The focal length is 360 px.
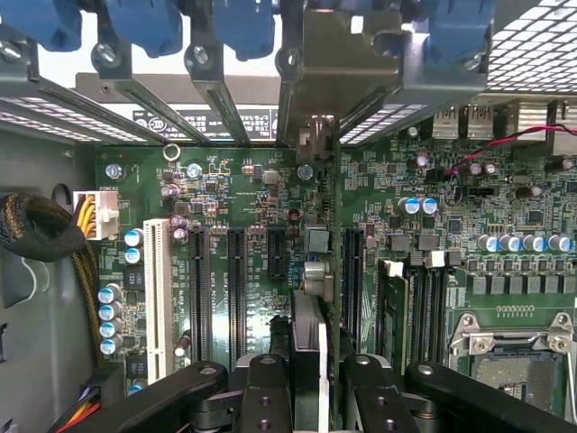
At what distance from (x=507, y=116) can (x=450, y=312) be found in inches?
4.20

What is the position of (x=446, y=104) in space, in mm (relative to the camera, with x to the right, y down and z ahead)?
(42, -31, 93)

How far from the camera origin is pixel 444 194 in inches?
7.58

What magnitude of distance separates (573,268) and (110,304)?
0.838 ft

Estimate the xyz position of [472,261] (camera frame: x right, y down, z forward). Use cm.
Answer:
(10.2, 2.2, 19.5)

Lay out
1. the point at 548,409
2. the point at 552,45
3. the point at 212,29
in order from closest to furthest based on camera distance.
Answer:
the point at 212,29 → the point at 552,45 → the point at 548,409

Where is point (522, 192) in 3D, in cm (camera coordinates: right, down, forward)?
(12.6, -1.5, 18.9)

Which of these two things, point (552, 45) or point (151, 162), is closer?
point (552, 45)

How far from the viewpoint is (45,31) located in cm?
6.8

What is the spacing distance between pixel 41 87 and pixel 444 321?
0.661ft

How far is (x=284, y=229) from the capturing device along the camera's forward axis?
18.7cm

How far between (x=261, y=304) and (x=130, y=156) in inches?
4.09

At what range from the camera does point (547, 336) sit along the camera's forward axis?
0.198 metres

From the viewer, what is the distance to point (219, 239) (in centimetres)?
18.9

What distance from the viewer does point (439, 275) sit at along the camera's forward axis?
18.7 cm

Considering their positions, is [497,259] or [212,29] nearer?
[212,29]

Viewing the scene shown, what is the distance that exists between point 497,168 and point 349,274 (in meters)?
0.100

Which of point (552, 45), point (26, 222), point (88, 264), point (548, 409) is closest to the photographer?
point (552, 45)

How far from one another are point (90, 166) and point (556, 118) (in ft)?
0.753

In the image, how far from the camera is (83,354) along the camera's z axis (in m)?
0.182

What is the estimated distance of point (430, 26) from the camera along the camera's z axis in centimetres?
7.0

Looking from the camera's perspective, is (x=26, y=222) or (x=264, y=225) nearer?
(x=26, y=222)

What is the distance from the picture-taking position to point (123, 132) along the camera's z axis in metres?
0.147
